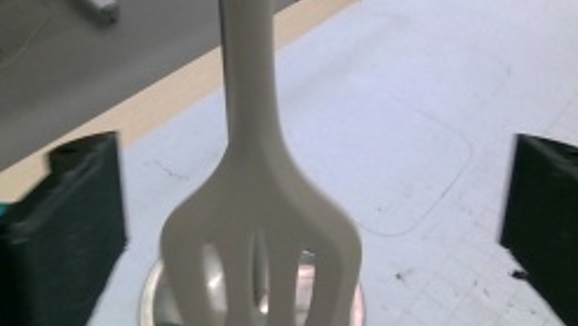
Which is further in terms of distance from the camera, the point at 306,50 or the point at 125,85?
the point at 125,85

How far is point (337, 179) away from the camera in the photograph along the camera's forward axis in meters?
0.424

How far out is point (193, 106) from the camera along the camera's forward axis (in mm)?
480

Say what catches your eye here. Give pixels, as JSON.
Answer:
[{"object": "slotted spatula", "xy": [257, 256]}]

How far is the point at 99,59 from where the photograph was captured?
1.578m

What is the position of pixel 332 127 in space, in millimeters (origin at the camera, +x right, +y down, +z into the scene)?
(39, -32, 466)

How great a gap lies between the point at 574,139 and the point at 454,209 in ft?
0.498

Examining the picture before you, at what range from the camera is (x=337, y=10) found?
611mm

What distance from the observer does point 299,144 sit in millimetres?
451

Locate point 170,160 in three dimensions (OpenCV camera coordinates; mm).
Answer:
(-102, -2, 432)

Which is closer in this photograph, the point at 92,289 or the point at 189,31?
the point at 92,289

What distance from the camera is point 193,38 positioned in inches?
65.69

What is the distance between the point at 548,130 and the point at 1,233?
49.7 centimetres

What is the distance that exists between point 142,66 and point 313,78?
117.4 centimetres

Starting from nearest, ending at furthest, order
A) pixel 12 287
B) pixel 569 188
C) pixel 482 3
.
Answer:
pixel 12 287 < pixel 569 188 < pixel 482 3

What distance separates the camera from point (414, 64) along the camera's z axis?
1.761 ft

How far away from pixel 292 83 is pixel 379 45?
0.118 meters

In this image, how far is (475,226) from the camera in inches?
15.64
